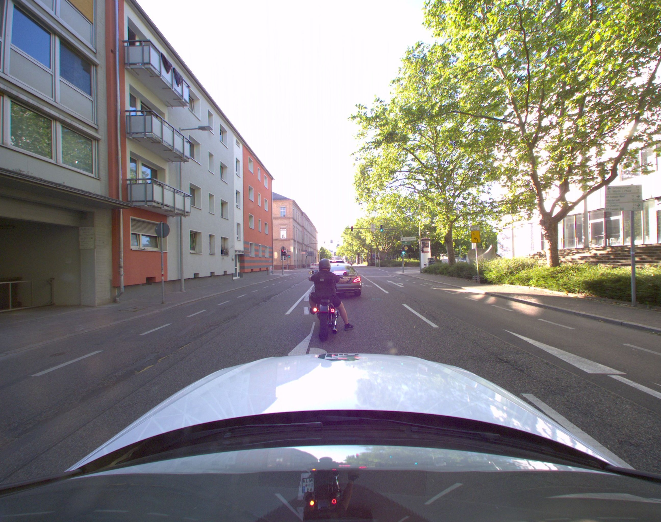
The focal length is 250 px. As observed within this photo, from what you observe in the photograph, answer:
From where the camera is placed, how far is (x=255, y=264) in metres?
25.2

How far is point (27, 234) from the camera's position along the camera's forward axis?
909 centimetres

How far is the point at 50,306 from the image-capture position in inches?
347

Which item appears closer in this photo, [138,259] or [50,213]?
[50,213]

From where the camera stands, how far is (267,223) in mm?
29675

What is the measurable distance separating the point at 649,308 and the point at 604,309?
1.01 meters

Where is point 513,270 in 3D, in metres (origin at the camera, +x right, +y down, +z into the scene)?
(9.26, 0.58, 12.87)

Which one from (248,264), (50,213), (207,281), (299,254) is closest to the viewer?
(50,213)

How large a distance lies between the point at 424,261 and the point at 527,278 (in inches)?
804

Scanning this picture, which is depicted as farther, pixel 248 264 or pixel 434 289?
pixel 248 264

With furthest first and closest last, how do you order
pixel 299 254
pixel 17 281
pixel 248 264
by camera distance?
pixel 299 254 > pixel 248 264 > pixel 17 281

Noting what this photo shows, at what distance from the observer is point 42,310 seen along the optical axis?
316 inches

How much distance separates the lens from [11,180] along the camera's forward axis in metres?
5.99

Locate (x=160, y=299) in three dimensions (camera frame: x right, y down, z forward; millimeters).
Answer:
(-7561, 1686, 10674)

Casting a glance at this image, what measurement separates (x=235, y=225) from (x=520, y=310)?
19.6 meters

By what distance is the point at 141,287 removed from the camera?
10919 millimetres

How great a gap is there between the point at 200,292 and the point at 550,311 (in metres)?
14.7

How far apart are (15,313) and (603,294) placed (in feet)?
62.3

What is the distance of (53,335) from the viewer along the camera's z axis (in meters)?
5.76

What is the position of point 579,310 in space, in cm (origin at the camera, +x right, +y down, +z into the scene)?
(704, 145, 712)

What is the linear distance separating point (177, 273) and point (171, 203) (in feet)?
12.8

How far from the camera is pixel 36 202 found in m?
7.37

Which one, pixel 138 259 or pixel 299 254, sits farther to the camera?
pixel 299 254
